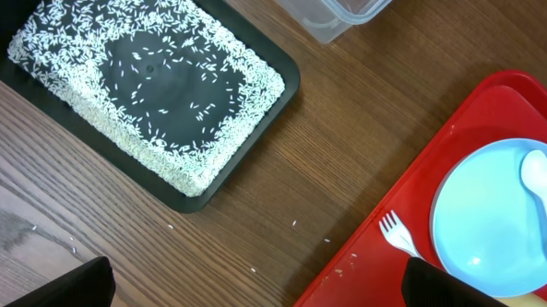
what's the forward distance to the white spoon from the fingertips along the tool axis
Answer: Roughly 0.235 m.
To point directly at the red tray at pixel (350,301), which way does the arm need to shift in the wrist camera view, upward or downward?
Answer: Down.
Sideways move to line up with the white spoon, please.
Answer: 0.316 m right.
